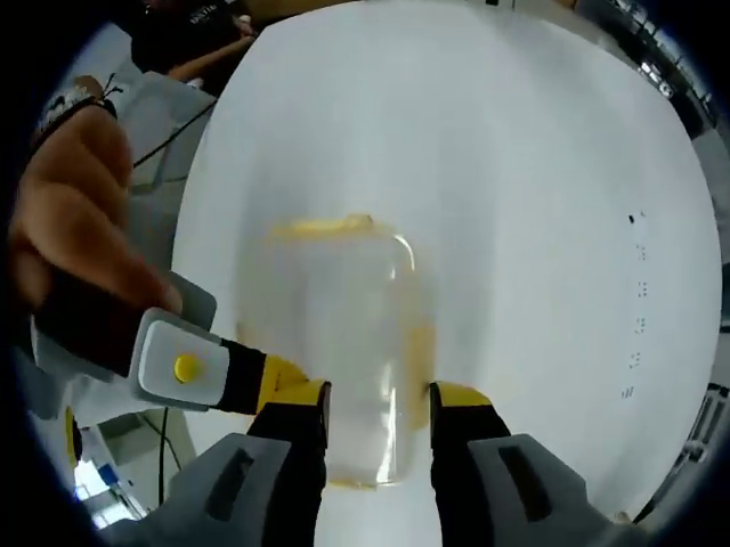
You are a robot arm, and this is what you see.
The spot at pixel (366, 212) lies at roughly 20.2 cm from the camera.
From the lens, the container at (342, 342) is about 19.9 cm away.
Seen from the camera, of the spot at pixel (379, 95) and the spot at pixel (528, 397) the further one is the spot at pixel (379, 95).
